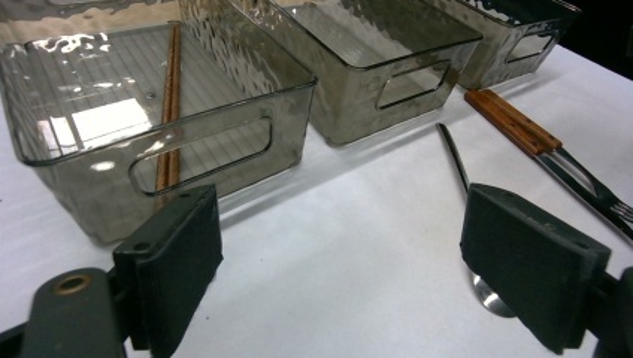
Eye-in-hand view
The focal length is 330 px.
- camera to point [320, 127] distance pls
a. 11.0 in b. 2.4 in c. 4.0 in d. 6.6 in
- a.
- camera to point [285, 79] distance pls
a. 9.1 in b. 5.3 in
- a.
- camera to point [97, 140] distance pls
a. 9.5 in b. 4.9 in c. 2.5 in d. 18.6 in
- a.
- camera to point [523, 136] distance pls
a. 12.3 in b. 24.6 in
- a.
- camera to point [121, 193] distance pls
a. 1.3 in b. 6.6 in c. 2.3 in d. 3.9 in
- b.
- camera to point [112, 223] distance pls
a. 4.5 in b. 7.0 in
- b.
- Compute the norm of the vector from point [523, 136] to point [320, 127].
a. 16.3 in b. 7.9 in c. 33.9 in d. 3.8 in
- b.
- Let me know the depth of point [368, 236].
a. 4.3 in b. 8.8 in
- b.
